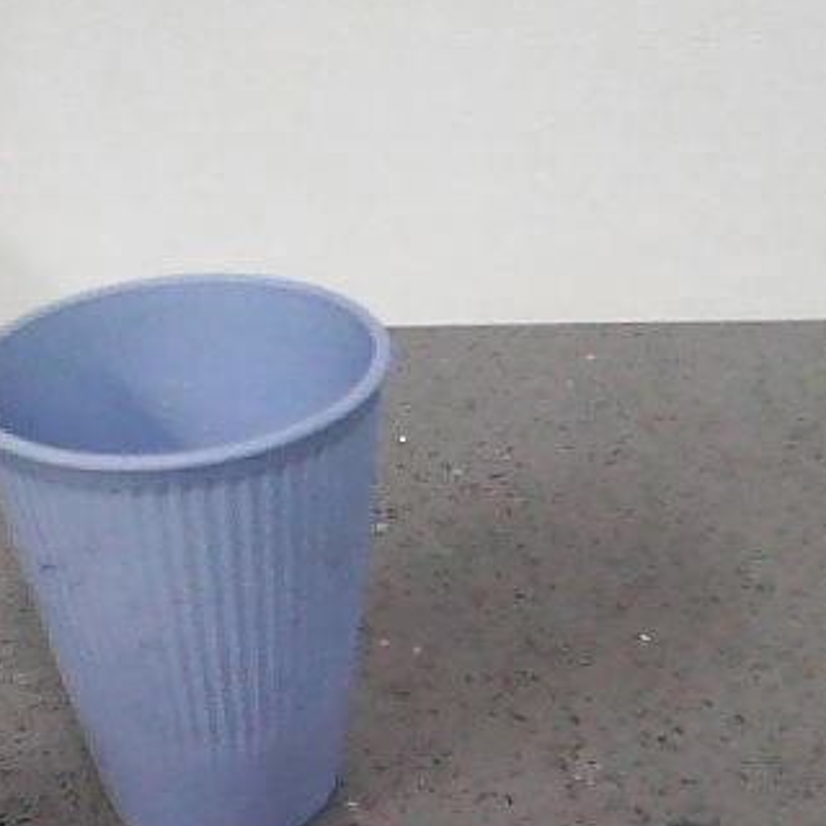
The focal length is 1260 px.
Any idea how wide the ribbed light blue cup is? 6.7 cm
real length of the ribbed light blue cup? 11.8 cm
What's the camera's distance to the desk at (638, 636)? 32.8 cm
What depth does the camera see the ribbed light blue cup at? 21.5 cm
